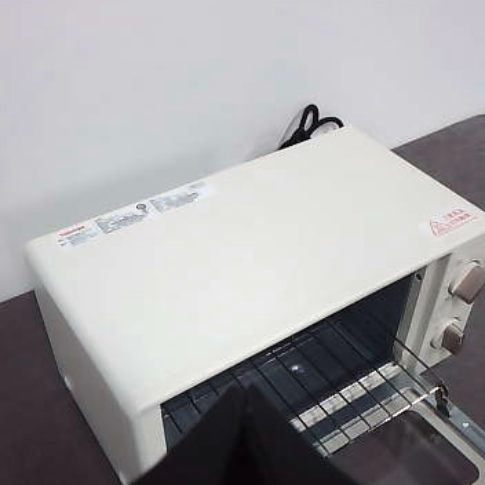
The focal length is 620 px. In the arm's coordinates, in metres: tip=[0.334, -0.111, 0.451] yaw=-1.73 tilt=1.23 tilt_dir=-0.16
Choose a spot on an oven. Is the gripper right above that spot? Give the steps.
Oven: at (259, 254)
Where the gripper would land: below the picture
Error right in the picture: about 0.010 m
Error up in the picture: about 0.334 m
Picture right, in the arm's axes = (cos(yaw), sin(yaw)) = (cos(-1.73), sin(-1.73)) = (-0.159, -0.987)
Picture up, in the arm's axes = (-sin(yaw), cos(yaw)) = (0.987, -0.159)
Move = error right * picture right + error up * picture up = 0.010 * (-0.159, -0.987) + 0.334 * (0.987, -0.159) = (0.328, -0.063) m
New position = tip + move = (0.334, -0.111) + (0.328, -0.063) = (0.662, -0.174) m
Length of the move = sqrt(0.328^2 + (-0.063)^2) = 0.334 m
Lined up (within 0.02 m)? 0.334 >= 0.02, so no
